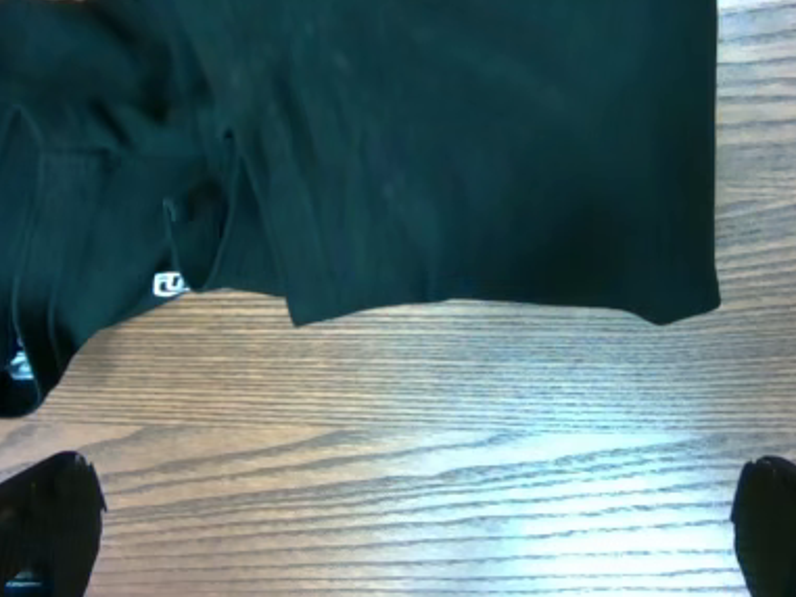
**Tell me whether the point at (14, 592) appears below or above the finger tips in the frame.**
below

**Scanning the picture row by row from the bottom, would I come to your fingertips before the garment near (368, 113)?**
yes

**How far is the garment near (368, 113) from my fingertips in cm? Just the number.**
17.1

